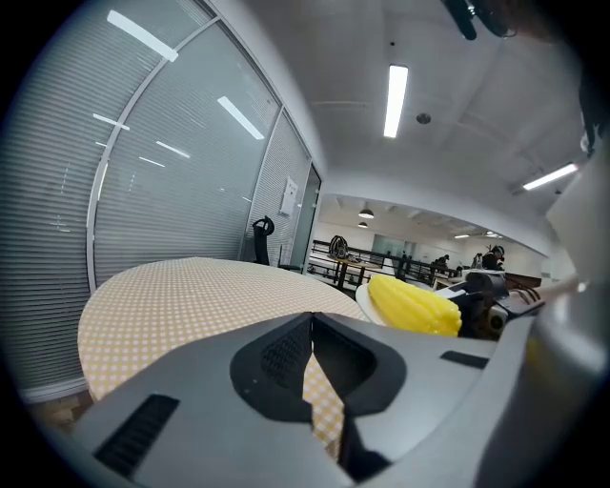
Going by depth from the camera, is the corn at 412,303 the nearer one relative to the table at 181,295? Reply YES or NO. -> YES
Say whether the spot at pixel 251,272 is located less than 100 cm from the camera that shot this. Reply YES or NO. -> YES
Determine the distance from the table at 181,295 to the corn at 412,303. Reply in plain English. -> roughly 55.7 cm
How far off is the spot at pixel 193,143 from whoever took this picture? Reply in plain English. -> 61.3 cm, roughly.
